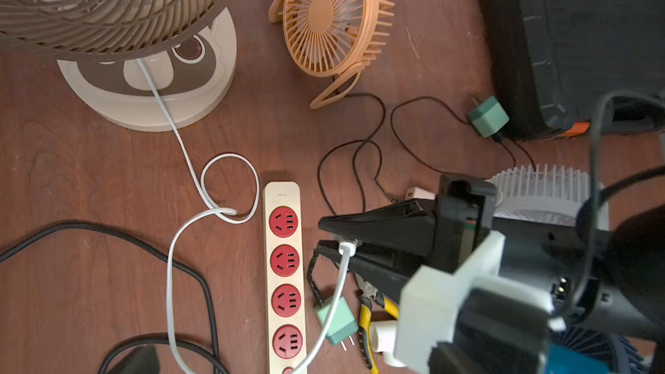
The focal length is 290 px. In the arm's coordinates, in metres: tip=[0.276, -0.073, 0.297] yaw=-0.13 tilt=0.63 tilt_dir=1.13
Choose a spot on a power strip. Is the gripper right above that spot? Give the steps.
Power strip: pixel (283, 200)
Going straight down, the gripper lands at: (248, 260)
Offset right in the picture ≈ 0.042 m
Offset up in the picture ≈ 0.072 m
Picture right, in the arm's axes = (cos(yaw), sin(yaw)) = (cos(-0.13), sin(-0.13)) = (0.992, -0.130)
Picture up, in the arm's axes = (-sin(yaw), cos(yaw)) = (0.130, 0.992)
Move = offset right · picture right + offset up · picture up = 0.042 · (0.992, -0.130) + 0.072 · (0.130, 0.992) = (0.051, 0.066) m
Goal = tip + move = (0.276, -0.073) + (0.051, 0.066) = (0.327, -0.007) m
Distance to move = √(0.051² + 0.066²) = 0.083 m
Lined up (within 0.02 m)? 0.083 ≥ 0.02, so no
